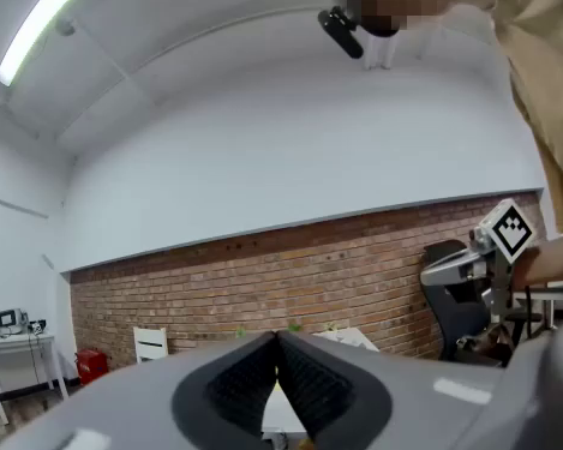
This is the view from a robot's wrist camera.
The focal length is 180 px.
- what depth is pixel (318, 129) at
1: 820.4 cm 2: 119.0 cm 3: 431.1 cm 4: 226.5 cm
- 2
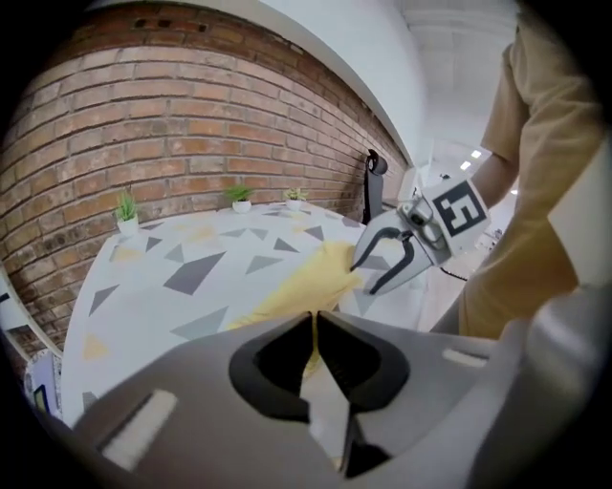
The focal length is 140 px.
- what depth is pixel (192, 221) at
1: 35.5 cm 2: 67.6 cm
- 1
